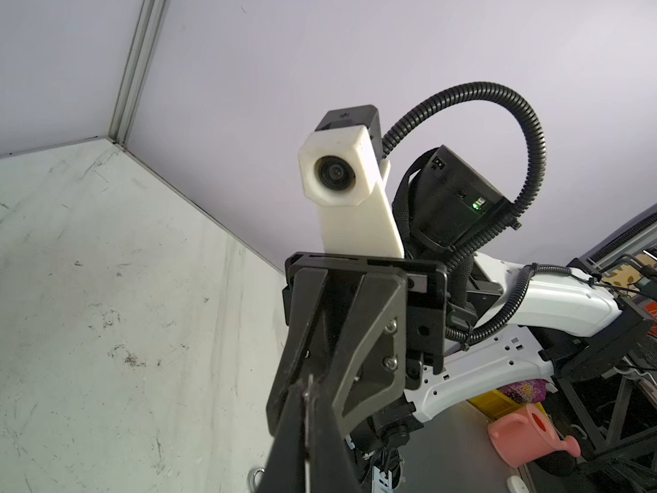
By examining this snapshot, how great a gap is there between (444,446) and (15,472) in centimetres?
72.1

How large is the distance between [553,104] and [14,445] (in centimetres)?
89.6

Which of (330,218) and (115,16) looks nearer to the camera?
(330,218)

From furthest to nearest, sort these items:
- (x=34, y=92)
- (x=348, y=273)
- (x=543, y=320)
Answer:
(x=34, y=92), (x=543, y=320), (x=348, y=273)

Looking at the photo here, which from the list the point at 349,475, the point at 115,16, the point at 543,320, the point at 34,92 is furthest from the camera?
the point at 115,16

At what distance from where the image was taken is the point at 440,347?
0.596ft

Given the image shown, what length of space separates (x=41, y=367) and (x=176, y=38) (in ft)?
1.965

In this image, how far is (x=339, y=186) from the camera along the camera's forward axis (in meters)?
0.154

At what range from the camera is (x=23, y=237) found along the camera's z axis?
1.334 feet

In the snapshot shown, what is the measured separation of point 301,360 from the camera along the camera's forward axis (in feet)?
0.456

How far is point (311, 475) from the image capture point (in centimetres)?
6.5

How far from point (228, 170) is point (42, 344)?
0.468 meters

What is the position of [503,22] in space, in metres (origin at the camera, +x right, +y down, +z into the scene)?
(0.298, -0.359, 0.515)

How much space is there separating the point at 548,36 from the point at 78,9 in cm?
78.8

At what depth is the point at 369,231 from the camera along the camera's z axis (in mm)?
174

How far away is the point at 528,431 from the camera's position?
75.9 centimetres

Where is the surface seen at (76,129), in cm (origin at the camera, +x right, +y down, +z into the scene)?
(-53.7, -23.3, 58.9)

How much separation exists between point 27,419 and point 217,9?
0.667m

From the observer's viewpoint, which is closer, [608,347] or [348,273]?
[348,273]

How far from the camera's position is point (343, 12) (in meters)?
0.532

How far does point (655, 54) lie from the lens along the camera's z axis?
515 mm

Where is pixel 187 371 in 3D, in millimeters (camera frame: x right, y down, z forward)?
(-213, 174, 438)
